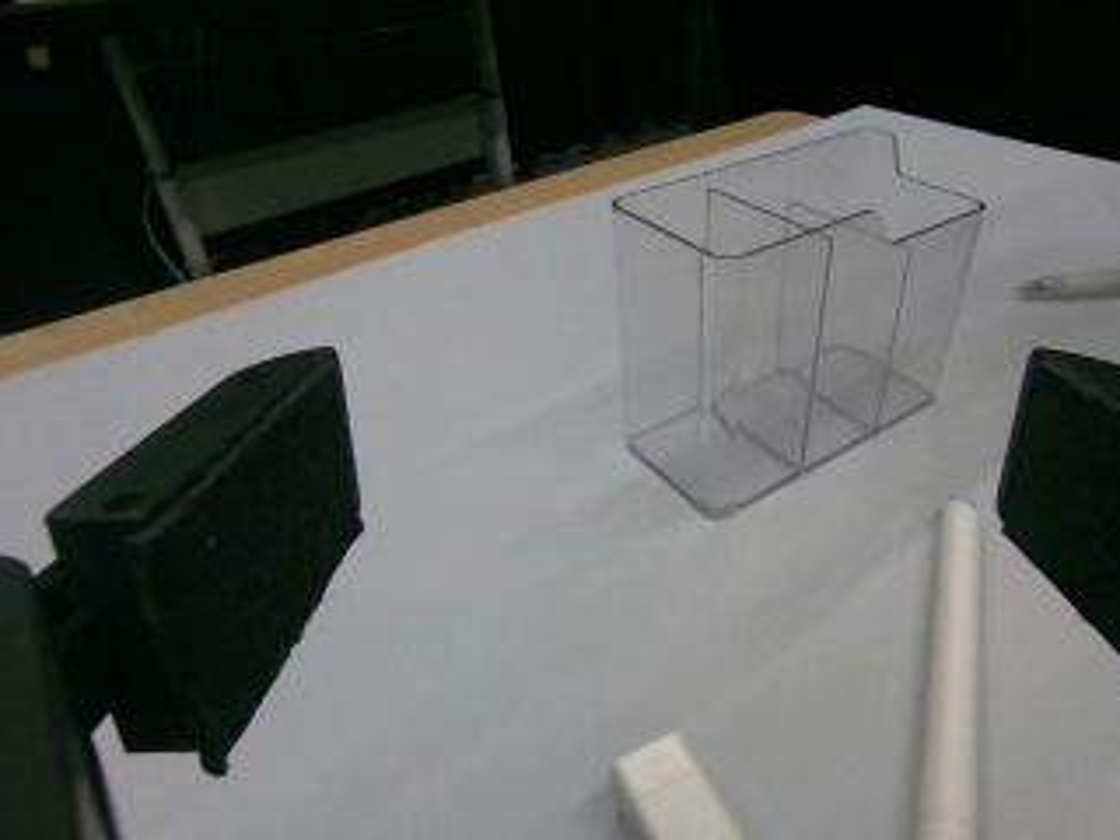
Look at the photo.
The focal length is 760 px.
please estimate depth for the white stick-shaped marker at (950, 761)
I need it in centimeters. 18.8cm
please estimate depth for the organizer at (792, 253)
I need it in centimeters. 22.6cm
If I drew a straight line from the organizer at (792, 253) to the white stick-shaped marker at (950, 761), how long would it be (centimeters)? 14.3cm
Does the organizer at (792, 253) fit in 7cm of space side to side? no
